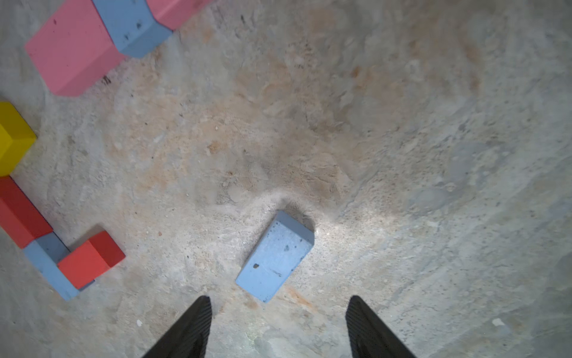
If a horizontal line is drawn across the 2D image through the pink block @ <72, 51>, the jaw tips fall below it.
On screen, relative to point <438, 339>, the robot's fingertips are higher.
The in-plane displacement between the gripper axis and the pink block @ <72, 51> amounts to 12.1 cm to the left and 10.3 cm up.
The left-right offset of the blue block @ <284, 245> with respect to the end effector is 0.4 cm to the right.
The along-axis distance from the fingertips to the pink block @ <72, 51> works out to 7.6 cm.
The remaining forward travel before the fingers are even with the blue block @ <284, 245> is 3.8 cm.
